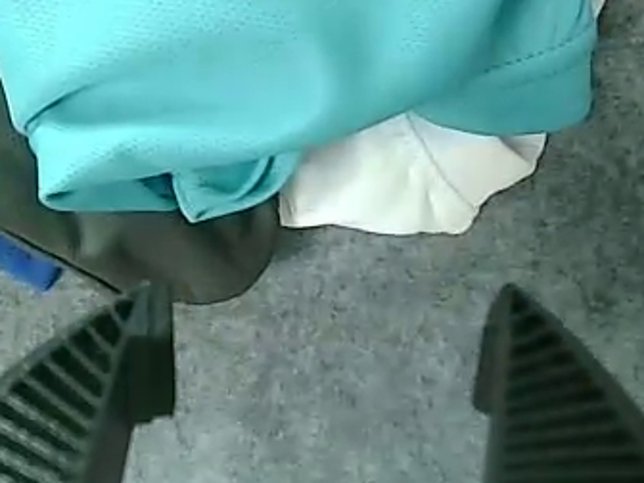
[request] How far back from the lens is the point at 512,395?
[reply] 10.9 cm
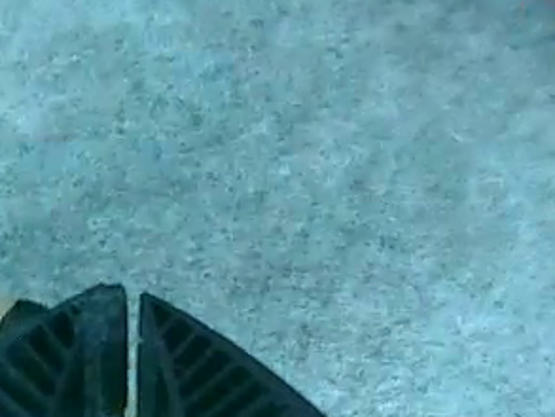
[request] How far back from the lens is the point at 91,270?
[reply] 21.2 cm
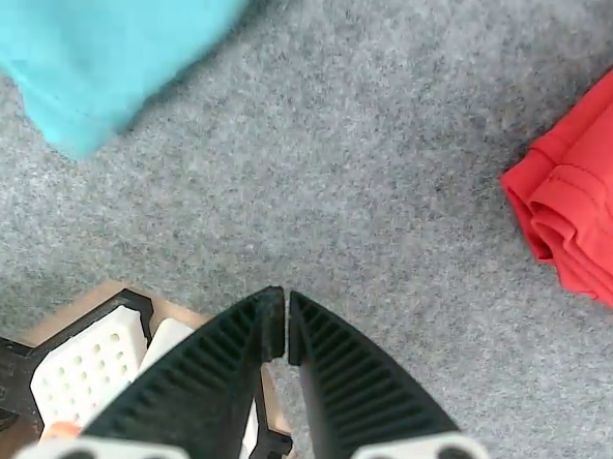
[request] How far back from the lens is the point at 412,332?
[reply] 23.3 cm
